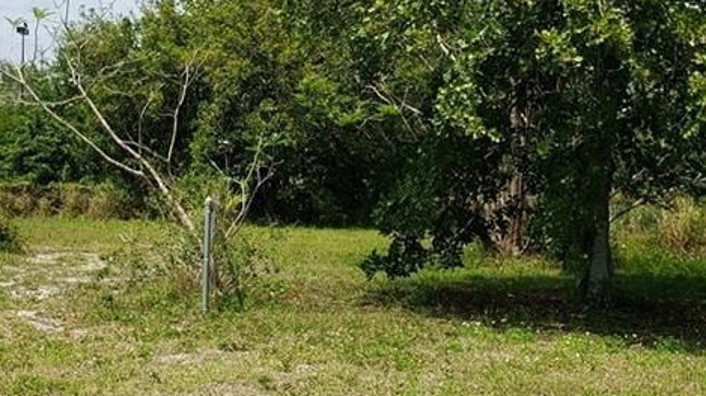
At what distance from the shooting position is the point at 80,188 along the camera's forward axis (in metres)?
25.4

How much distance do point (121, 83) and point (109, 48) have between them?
1033 mm

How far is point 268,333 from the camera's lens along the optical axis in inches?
382

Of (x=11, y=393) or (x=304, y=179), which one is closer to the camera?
(x=11, y=393)

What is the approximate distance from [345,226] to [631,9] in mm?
17617

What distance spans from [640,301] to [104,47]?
16098mm

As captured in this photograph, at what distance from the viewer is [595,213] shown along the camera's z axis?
1070 centimetres

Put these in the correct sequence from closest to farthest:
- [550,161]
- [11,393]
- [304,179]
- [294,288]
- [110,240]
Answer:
[11,393], [550,161], [294,288], [110,240], [304,179]

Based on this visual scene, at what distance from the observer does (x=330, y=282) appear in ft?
46.0

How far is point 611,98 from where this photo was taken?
1000 centimetres

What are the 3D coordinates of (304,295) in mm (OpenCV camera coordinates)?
(-561, 1120, 12438)

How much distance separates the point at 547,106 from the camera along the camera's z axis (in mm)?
10542

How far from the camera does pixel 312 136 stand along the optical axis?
2512 cm

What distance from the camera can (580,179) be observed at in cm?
1030

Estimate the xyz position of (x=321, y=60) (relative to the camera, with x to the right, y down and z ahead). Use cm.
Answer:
(-65, -277, 2166)

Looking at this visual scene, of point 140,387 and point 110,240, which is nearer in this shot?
point 140,387

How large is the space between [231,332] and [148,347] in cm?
99

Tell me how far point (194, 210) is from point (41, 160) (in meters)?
15.9

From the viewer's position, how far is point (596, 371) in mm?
8430

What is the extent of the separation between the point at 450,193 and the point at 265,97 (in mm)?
13716

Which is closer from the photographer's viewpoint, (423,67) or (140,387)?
(140,387)

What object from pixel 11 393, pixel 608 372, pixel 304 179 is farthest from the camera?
pixel 304 179

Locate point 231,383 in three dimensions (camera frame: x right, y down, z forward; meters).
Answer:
(-0.86, 1.30, 7.59)
